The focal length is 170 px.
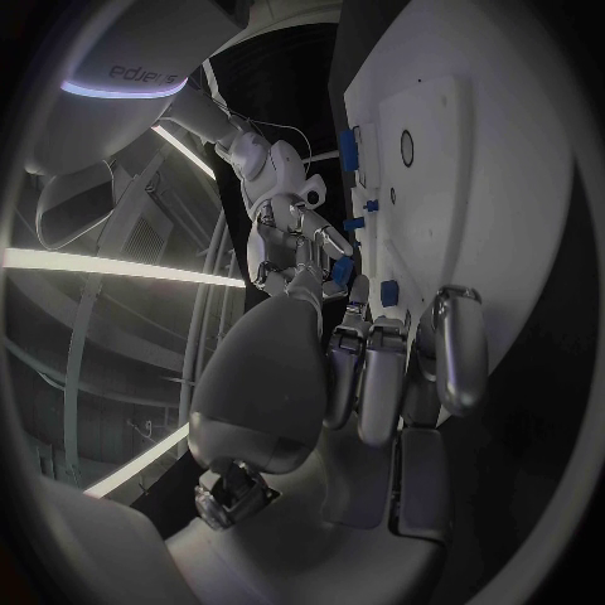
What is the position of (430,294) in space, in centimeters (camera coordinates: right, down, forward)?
(8.4, -0.5, 9.6)

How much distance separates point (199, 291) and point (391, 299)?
2.651 meters

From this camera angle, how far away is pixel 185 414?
1.792 metres

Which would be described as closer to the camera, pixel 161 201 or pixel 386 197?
pixel 386 197

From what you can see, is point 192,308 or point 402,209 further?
point 192,308

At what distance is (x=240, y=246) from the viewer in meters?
1.548

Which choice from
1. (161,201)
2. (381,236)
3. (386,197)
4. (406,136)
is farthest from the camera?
(161,201)

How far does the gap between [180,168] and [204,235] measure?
3.457ft

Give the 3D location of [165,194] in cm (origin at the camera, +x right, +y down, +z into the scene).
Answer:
(-205.2, -128.4, 182.7)

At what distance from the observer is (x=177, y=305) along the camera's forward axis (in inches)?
86.31

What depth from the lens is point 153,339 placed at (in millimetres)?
1731

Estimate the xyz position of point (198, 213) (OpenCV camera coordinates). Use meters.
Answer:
(-1.903, -1.287, 2.548)

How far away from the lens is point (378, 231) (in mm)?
237

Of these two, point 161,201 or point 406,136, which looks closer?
point 406,136

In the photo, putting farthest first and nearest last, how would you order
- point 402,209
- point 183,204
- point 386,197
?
point 183,204 > point 386,197 > point 402,209

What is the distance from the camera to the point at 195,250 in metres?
2.583

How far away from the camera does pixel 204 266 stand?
7.678 ft

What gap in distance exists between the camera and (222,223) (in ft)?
8.353

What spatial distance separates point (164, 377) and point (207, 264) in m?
1.517

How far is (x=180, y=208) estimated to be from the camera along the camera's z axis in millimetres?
2171

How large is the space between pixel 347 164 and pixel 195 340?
2571 mm

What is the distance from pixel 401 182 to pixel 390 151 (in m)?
0.030

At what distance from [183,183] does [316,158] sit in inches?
95.61
